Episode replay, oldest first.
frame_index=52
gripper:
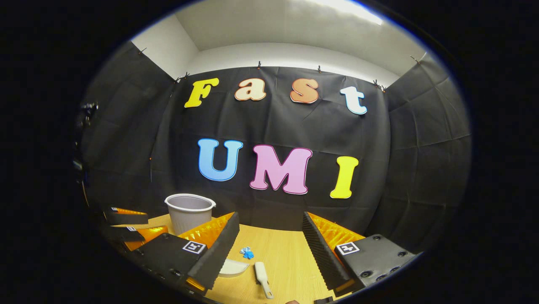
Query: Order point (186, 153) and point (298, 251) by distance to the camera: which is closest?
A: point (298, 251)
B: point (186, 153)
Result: A
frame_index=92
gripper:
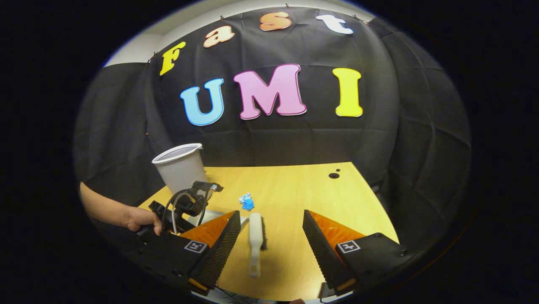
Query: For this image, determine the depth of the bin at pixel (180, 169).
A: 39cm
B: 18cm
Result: A
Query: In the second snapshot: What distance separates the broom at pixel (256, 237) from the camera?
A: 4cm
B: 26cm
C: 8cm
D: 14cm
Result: B
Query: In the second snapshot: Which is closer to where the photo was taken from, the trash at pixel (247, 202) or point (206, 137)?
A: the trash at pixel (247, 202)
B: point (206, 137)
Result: A
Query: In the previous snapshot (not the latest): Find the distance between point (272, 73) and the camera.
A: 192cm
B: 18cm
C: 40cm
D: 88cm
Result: D
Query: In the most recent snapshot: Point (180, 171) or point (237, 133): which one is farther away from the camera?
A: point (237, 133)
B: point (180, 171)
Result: A
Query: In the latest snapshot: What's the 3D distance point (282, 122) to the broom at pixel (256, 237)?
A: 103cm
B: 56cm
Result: B
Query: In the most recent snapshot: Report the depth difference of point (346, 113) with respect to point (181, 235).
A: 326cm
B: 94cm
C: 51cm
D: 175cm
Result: C
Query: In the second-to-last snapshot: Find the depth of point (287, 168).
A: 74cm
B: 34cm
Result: A
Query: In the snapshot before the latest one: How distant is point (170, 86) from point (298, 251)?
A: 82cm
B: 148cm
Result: B
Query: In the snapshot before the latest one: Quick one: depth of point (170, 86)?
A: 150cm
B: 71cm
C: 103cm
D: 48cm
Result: B
